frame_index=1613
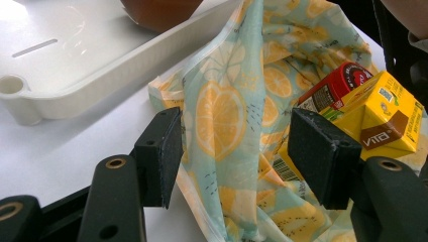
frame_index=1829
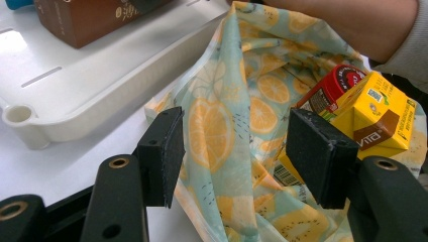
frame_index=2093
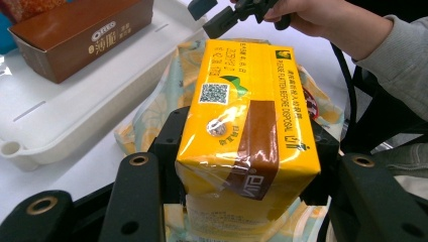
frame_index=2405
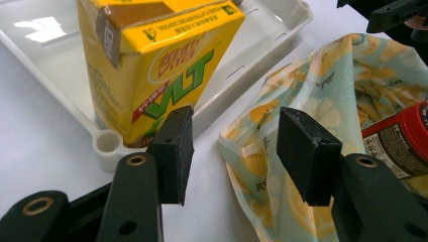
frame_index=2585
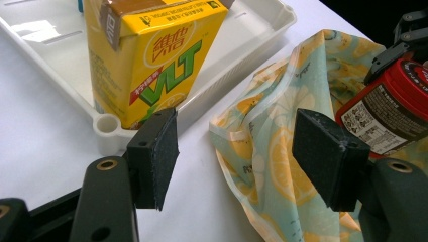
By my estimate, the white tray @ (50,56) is 18.9 centimetres from the camera.
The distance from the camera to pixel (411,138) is 18.3 centimetres.
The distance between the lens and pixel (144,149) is 7.0 centimetres.
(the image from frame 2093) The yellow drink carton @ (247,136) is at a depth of 7.1 centimetres.
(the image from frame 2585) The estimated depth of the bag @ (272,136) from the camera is 14.9 centimetres.
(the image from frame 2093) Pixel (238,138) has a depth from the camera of 7.1 centimetres.
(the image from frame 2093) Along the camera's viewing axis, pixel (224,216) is 9.2 centimetres out.
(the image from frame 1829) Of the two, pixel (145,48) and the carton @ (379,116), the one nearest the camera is the carton @ (379,116).
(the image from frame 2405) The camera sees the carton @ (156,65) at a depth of 8.8 centimetres.
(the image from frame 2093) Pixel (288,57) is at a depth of 9.7 centimetres.
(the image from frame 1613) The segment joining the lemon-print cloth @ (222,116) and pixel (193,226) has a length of 9.0 centimetres.
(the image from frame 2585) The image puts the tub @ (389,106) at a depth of 18.1 centimetres.
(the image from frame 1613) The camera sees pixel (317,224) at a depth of 15.6 centimetres.
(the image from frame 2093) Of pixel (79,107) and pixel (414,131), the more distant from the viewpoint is pixel (414,131).
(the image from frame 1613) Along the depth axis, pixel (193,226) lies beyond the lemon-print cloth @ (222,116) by 3.1 centimetres.
